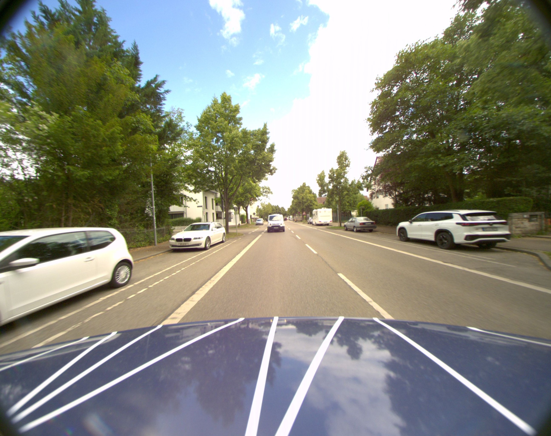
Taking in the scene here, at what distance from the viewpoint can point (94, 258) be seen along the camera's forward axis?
13.2 feet

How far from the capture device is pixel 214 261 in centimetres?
794

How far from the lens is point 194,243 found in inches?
369

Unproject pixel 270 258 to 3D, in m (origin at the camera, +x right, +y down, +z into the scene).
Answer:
(-0.25, 1.59, 7.96)

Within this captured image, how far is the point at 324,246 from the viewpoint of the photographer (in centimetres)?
1089

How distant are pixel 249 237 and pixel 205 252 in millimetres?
7834

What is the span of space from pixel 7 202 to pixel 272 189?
37.7m

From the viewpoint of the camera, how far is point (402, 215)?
57.5 feet

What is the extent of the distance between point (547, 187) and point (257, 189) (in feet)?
98.1

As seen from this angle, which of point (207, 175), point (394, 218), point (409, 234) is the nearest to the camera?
point (409, 234)

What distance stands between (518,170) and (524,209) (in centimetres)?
318

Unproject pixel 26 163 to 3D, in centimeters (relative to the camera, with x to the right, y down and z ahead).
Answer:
(-761, -171, 588)

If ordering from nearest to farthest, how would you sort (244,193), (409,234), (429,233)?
(429,233), (409,234), (244,193)

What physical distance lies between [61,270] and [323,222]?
3052 cm

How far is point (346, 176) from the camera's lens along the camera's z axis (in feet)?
79.6

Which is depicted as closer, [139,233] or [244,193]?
[139,233]

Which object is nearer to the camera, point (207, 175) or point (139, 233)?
point (139, 233)

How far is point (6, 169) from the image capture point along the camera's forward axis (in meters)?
6.03

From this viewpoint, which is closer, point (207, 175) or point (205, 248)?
point (205, 248)

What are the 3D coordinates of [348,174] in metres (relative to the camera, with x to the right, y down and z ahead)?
(7.75, -4.98, 20.96)

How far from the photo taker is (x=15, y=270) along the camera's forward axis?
2.80m

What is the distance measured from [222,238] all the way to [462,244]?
39.0 ft

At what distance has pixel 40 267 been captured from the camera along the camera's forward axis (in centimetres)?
346
